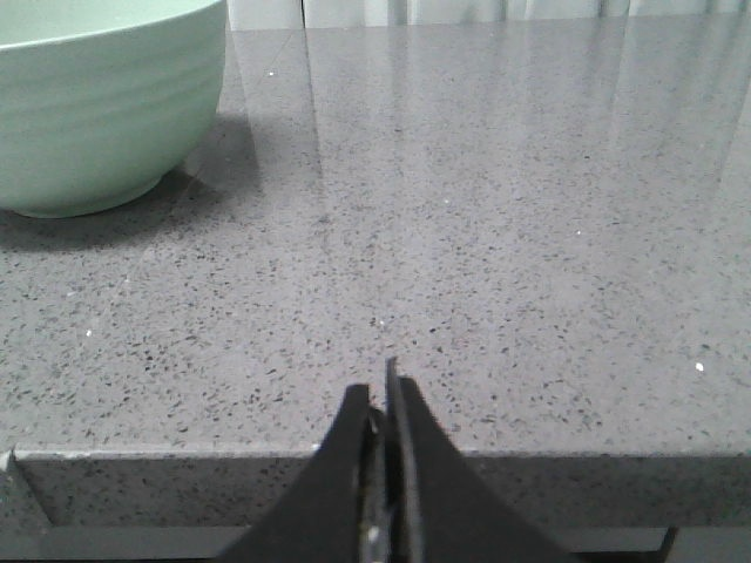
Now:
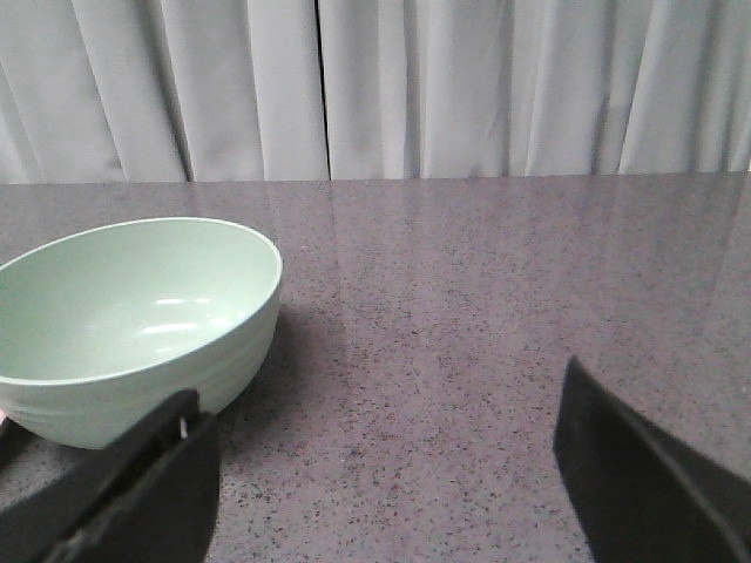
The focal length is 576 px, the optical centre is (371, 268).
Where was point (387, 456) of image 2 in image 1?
[363, 223]
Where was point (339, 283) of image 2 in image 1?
[311, 98]
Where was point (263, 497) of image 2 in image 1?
[206, 258]
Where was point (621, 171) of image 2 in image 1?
[631, 13]
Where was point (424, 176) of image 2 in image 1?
[410, 22]
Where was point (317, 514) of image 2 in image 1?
[273, 269]
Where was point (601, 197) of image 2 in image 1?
[610, 31]
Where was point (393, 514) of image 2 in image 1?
[368, 267]
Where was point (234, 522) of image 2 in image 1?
[167, 279]
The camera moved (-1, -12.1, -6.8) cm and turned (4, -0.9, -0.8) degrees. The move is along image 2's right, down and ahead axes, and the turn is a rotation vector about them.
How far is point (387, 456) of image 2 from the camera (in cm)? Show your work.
Match in image 1: (363, 223)
Lens distortion: small
Corrected for the turn = (363, 223) rotated by (-4, 0.9, 0.8) degrees = (372, 263)
Parallax in y = 263 − 456 = -193 px
Pixels from centre = 263 − 268 = -5 px
Depth = (focal length × move down − pixels from centre × move ahead) ÷ parallax = (576 × (-12.1) − (-5) × (-6.8)) ÷ (-193) = (-6969.6 − 34) ÷ (-193) = -7003.6 ÷ (-193) = 36.3 cm
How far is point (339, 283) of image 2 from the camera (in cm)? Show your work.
Match in image 1: (311, 98)
Lens distortion: small
Corrected for the turn = (311, 98) rotated by (-4, 0.9, 0.8) degrees = (323, 140)
Parallax in y = 140 − 283 = -143 px
Pixels from centre = 140 − 268 = -128 px
Depth = (focal length × move down − pixels from centre × move ahead) ÷ parallax = (576 × (-12.1) − (-128) × (-6.8)) ÷ (-143) = (-6969.6 − 870.4) ÷ (-143) = -7840 ÷ (-143) = 54.8 cm
